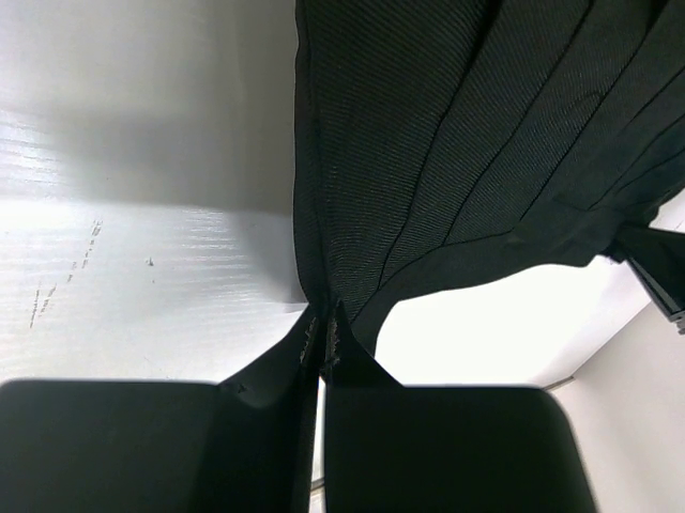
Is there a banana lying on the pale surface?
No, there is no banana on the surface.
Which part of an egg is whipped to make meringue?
The egg white
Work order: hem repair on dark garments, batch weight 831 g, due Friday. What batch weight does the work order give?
831 g
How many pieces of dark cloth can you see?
Just one.
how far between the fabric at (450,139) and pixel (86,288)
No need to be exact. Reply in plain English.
approx 14 cm
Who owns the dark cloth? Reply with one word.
Unknown
